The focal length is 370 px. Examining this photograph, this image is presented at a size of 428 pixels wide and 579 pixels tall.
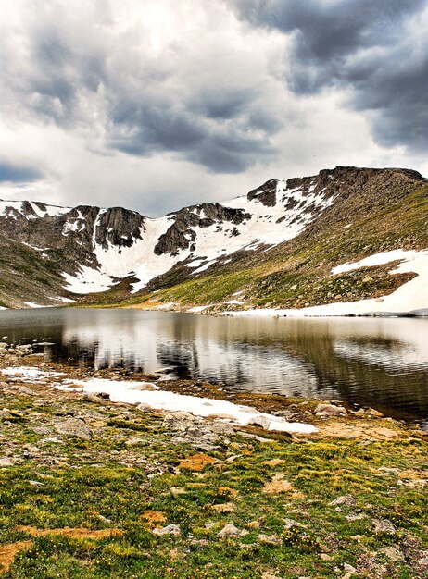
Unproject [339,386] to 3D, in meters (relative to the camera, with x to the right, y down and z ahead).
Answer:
(16.17, 12.47, 47.84)

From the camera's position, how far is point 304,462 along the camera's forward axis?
2250cm

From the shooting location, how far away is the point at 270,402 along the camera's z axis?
41094 millimetres

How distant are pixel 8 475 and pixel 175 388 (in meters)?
32.8

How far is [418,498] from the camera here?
57.6 feet

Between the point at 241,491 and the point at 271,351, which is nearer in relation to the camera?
the point at 241,491

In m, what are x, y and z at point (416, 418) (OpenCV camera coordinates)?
(19.35, 12.35, 35.50)

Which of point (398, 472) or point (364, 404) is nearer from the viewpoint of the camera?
point (398, 472)

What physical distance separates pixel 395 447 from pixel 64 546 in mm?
23760

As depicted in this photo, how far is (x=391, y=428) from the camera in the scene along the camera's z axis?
32.3 metres

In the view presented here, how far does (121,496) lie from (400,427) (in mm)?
26726

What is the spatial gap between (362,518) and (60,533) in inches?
457

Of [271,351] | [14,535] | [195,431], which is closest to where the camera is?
[14,535]

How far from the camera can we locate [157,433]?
27500 mm

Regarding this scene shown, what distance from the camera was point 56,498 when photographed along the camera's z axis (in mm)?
14945

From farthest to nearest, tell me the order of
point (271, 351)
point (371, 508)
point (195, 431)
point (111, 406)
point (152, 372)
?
point (271, 351)
point (152, 372)
point (111, 406)
point (195, 431)
point (371, 508)

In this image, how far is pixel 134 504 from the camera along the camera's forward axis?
15.2 meters

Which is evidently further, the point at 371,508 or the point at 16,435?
the point at 16,435

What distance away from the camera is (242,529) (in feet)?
45.4

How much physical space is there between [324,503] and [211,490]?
5.13 metres

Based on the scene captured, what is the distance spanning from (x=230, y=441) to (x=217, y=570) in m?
15.2

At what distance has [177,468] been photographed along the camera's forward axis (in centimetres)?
2016

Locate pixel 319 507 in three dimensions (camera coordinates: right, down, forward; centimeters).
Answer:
(463, 960, 1634)
